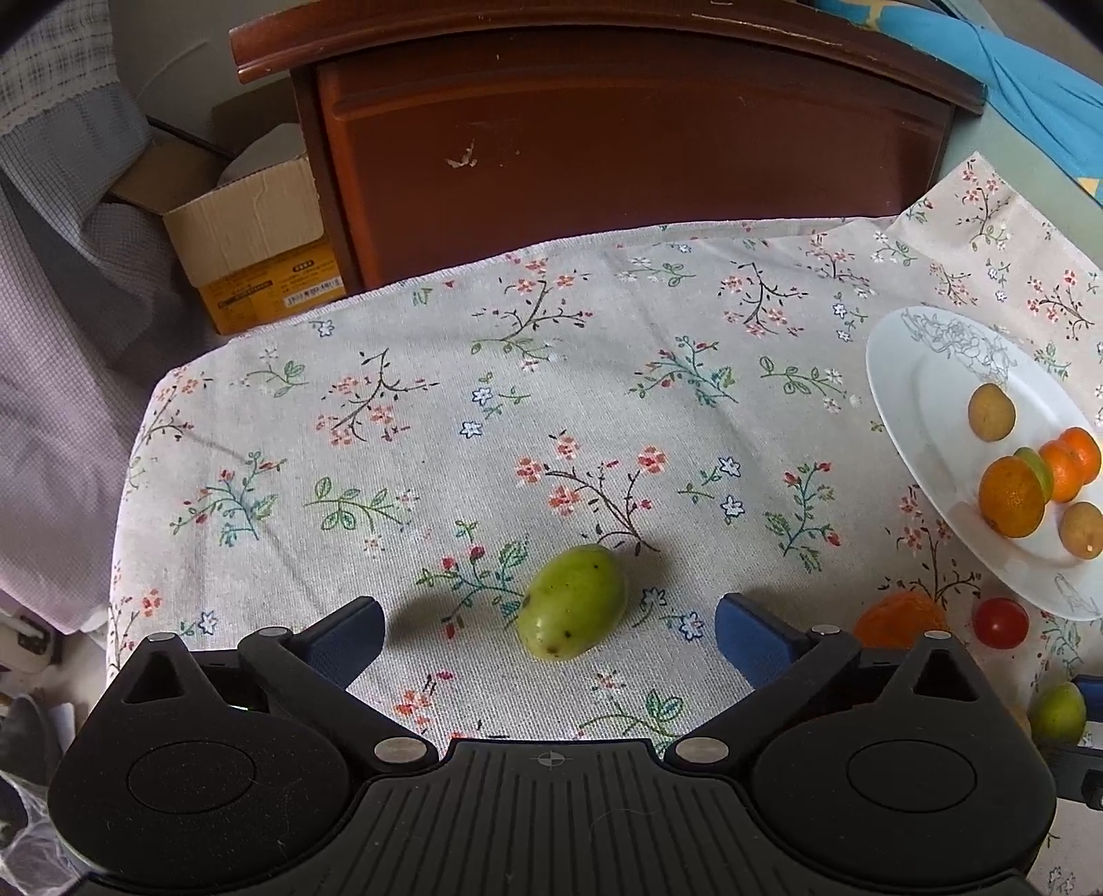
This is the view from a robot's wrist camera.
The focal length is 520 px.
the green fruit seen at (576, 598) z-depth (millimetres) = 135
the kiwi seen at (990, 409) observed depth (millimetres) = 184
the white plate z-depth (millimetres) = 221
